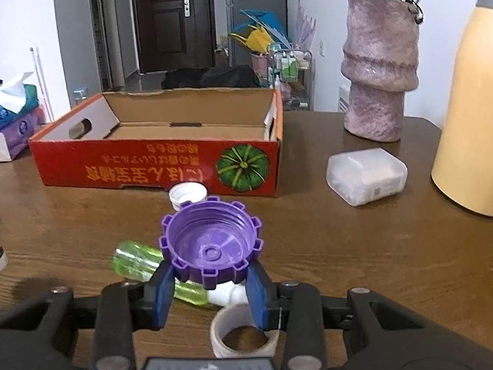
A vertical partition drawn in the image halfway between the purple screw cap near x=210, y=242 and the pinkish vase splits the picture in two. Which part holds the purple screw cap near x=210, y=242: right or left?
Answer:
left
Using a depth slice that isolates whichever of the pinkish vase and the purple screw cap near x=210, y=242 is nearer, would the slice exclude the purple screw cap near x=210, y=242?
Answer:
no
If this photo were printed on thin paper and viewed from the printed side, on which side would the pinkish vase be: left or right?
Answer:
right
Suppose the pinkish vase and the purple screw cap near x=210, y=242 traded spots. Would the pinkish vase then be nearer the camera than the purple screw cap near x=210, y=242?
Answer:
yes
Once the picture is rotated 180 degrees, which would have the smaller top-origin y pixel value, the purple screw cap near x=210, y=242 or the pinkish vase?
Answer:
the purple screw cap
